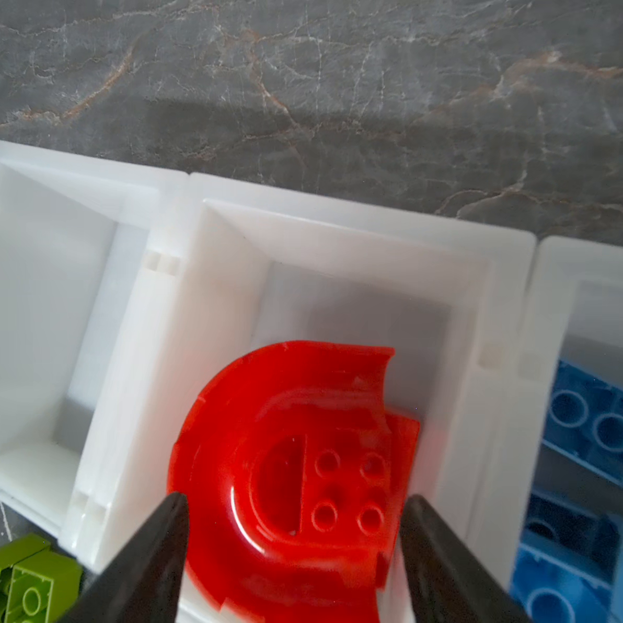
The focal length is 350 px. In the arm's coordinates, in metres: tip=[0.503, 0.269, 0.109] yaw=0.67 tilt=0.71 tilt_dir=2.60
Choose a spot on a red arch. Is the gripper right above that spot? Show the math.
Red arch: at (283, 430)
Going straight down, the gripper lands at: (318, 479)
Gap right in the picture: about -0.012 m
Gap up in the picture: about 0.015 m
Picture right, in the arm's axes = (cos(yaw), sin(yaw)) = (cos(0.67), sin(0.67)) = (0.784, 0.621)
Picture up, in the arm's axes = (-sin(yaw), cos(yaw)) = (-0.621, 0.784)
Move = gap right * picture right + gap up * picture up = -0.012 * (0.784, 0.621) + 0.015 * (-0.621, 0.784) = (-0.019, 0.004) m
Target = tip + move = (0.503, 0.269) + (-0.019, 0.004) = (0.484, 0.273) m
Length of the move = sqrt((-0.019)^2 + 0.004^2) = 0.019 m
Lined up (within 0.02 m)? 0.019 < 0.02, so yes
